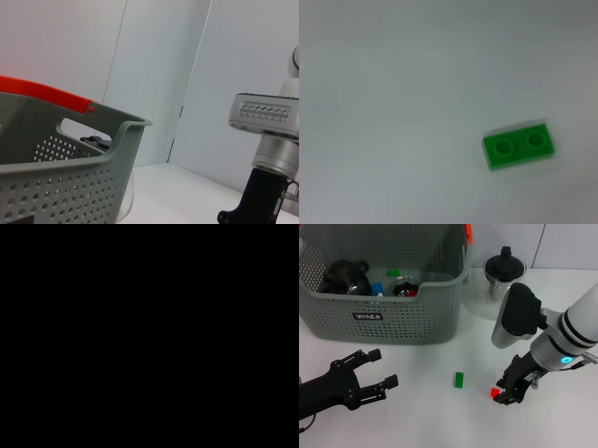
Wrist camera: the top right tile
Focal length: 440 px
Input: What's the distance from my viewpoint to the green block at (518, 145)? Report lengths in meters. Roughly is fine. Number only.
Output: 0.23
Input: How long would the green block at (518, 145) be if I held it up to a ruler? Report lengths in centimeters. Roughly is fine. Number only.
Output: 4
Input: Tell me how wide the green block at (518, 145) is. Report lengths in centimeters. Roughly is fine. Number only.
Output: 2
